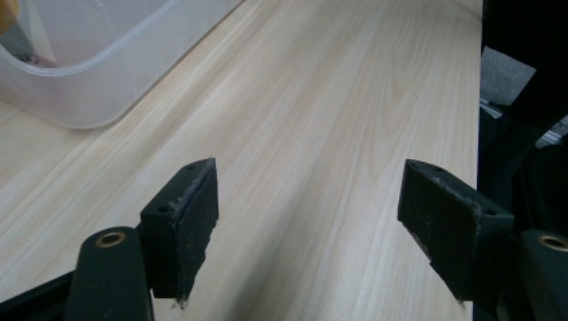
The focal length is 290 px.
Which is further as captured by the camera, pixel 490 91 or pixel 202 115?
pixel 490 91

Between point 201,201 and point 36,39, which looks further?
point 36,39

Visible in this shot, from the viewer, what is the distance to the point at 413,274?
0.510 ft

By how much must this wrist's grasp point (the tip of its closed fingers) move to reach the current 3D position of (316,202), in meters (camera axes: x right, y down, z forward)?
(0.009, 0.016, 0.053)

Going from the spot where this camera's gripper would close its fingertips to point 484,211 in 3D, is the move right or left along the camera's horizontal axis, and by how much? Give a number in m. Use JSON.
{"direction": "right", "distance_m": 0.036}

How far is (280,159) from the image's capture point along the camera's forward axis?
0.579ft

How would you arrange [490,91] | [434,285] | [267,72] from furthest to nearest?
[490,91]
[267,72]
[434,285]

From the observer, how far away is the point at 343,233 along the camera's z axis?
16.0cm

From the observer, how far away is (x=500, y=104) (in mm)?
1379

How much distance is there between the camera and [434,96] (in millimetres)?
238

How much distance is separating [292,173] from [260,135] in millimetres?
32

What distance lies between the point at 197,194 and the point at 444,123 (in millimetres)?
209

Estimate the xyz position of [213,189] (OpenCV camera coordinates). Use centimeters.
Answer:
(-2.3, 0.9, 9.3)

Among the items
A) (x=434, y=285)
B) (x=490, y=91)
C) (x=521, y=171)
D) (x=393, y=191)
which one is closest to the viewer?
(x=434, y=285)

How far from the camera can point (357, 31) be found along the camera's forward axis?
0.265m

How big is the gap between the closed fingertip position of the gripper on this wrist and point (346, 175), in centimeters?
7.2

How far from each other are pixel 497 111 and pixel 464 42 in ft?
4.375

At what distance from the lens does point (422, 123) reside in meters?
0.218

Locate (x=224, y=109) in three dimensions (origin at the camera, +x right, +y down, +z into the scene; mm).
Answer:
(-39, -34, 188)

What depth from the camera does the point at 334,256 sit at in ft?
0.500

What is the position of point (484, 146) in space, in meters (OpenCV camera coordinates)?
(0.205, -0.015, 0.296)

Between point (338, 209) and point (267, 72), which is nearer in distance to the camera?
point (338, 209)

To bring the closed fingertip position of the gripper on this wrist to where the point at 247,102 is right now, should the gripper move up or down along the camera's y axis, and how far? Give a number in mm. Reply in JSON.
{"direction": "up", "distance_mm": 47}

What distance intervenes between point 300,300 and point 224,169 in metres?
0.080

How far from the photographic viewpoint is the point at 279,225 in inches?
6.10

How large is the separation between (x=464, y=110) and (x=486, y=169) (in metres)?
0.077

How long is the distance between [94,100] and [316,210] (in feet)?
0.411
